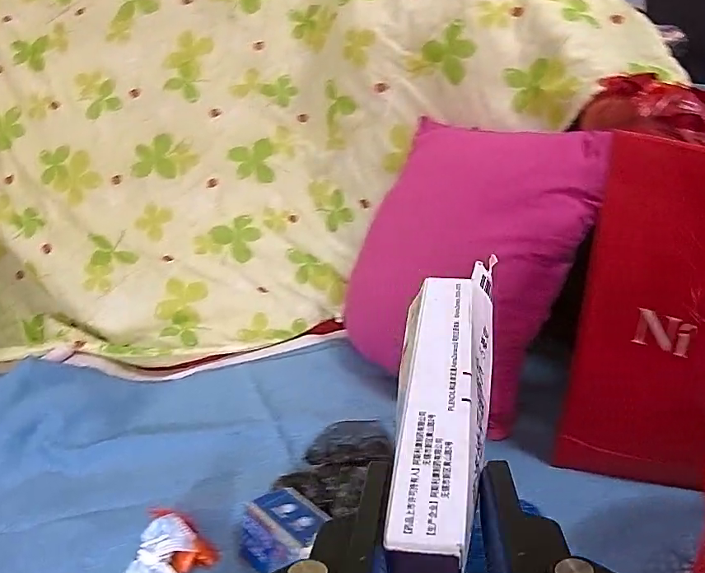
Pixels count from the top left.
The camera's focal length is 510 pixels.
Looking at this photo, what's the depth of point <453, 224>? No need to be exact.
59 centimeters
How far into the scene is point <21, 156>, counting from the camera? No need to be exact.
85 centimeters
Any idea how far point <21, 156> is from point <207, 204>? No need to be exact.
43 centimeters
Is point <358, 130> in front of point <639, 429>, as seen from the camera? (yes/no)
no
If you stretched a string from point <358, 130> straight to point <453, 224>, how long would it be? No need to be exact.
39 centimeters
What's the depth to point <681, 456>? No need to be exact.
37 centimeters
